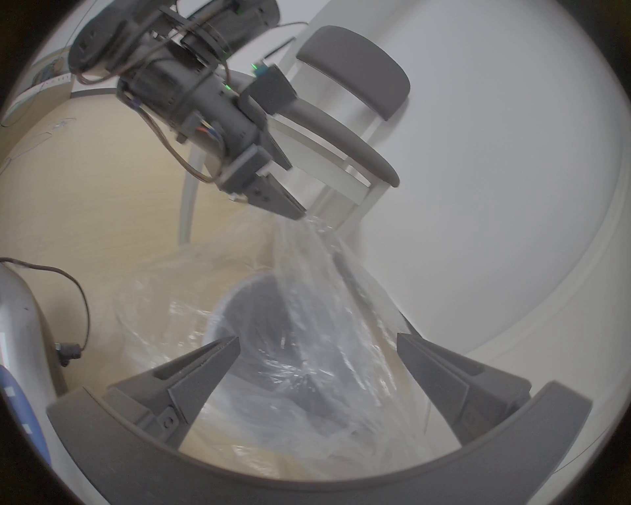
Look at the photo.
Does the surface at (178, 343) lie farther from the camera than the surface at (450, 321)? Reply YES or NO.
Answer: NO.
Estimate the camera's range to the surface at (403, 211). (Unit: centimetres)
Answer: 56 centimetres.
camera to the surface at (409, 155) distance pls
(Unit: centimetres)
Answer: 50 centimetres.
